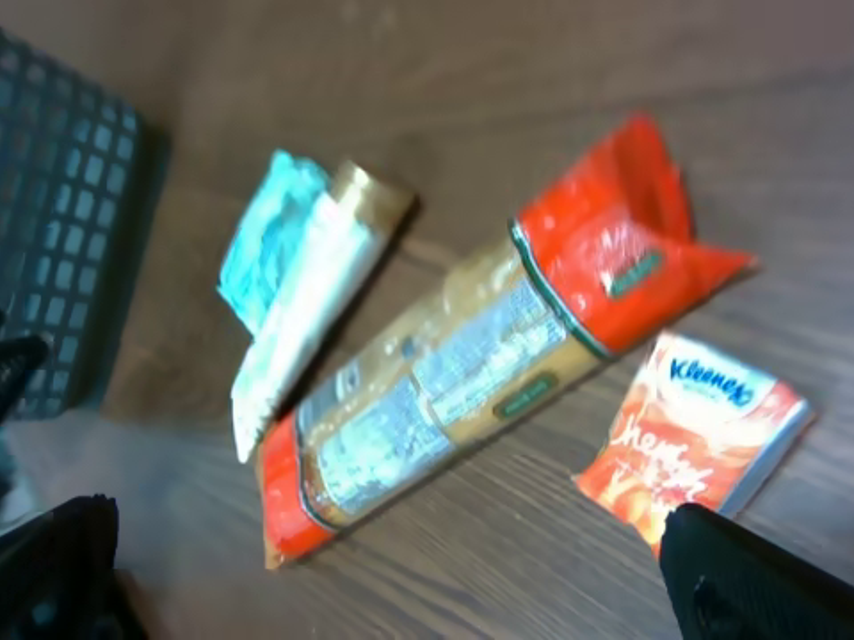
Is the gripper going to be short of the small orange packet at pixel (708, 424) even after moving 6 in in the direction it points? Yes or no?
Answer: No.
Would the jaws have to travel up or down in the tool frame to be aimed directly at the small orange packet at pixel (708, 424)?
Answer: Down.
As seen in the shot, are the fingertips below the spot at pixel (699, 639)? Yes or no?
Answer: No.
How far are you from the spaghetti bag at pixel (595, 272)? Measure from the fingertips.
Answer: Around 6.6 in.
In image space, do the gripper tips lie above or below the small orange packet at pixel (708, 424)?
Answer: Below.
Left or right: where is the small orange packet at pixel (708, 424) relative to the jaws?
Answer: Right.
